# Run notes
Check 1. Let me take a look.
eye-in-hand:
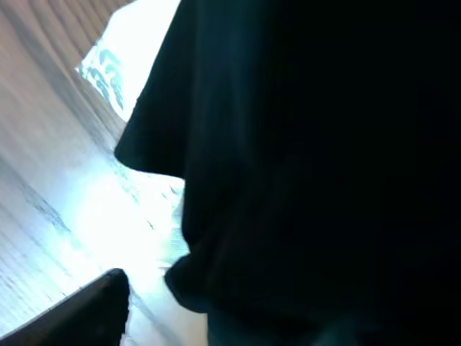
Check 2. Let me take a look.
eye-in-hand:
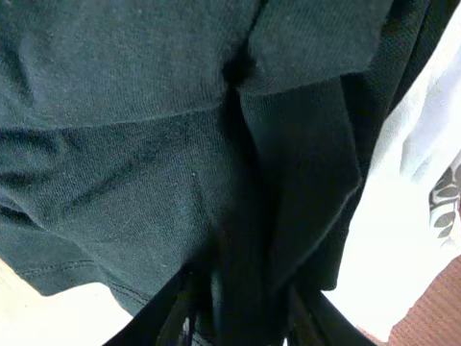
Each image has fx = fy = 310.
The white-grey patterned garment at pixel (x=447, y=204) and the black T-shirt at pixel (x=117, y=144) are 13 centimetres apart.
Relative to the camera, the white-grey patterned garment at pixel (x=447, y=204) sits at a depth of 13 centimetres.
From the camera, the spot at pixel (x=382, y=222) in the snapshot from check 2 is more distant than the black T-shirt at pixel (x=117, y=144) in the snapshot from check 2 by 5 centimetres.
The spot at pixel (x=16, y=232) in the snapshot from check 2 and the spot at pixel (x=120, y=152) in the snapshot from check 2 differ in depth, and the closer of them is the spot at pixel (x=120, y=152) in the snapshot from check 2.
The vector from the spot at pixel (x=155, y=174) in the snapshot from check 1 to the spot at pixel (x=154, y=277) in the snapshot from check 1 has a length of 7 centimetres.
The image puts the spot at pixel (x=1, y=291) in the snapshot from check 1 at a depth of 21 centimetres.
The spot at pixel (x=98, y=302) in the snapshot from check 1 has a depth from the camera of 8 centimetres.
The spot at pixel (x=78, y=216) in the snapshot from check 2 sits 9 centimetres from the camera.
